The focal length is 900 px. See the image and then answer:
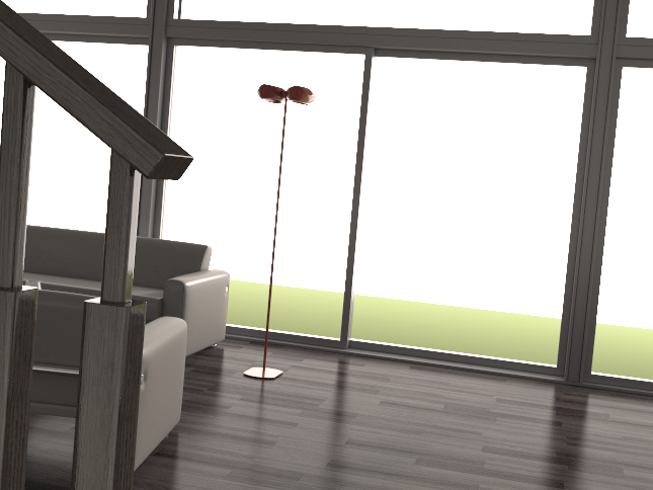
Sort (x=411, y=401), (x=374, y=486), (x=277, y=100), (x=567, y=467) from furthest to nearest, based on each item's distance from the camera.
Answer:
(x=277, y=100), (x=411, y=401), (x=567, y=467), (x=374, y=486)

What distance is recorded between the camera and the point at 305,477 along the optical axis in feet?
12.4

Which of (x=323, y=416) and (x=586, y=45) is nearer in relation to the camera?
(x=323, y=416)

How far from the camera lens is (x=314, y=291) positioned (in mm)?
9924

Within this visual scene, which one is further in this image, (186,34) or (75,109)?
(186,34)

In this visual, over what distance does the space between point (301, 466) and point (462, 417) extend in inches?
54.3

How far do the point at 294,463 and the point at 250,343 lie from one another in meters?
2.67

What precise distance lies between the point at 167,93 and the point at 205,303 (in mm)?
1817

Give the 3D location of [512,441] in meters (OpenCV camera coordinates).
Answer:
(0.95, 1.00, 4.60)

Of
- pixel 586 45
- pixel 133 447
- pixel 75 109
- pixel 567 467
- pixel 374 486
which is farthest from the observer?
pixel 586 45

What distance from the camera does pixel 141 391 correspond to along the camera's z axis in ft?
11.6

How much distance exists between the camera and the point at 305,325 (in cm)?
760

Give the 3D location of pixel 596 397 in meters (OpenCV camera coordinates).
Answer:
(1.74, 0.98, 5.81)

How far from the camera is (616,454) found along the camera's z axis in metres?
4.55

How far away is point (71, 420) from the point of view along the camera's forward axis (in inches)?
169

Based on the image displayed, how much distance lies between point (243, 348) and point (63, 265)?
4.76 ft

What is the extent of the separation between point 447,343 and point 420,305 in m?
2.20

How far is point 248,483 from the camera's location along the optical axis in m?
3.65

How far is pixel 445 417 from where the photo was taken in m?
4.97

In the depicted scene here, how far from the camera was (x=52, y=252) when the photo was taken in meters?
6.53

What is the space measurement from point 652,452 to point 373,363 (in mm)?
2108

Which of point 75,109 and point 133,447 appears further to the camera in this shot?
point 133,447

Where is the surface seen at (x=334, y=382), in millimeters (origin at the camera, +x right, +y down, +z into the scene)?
(50, 850, 5583)
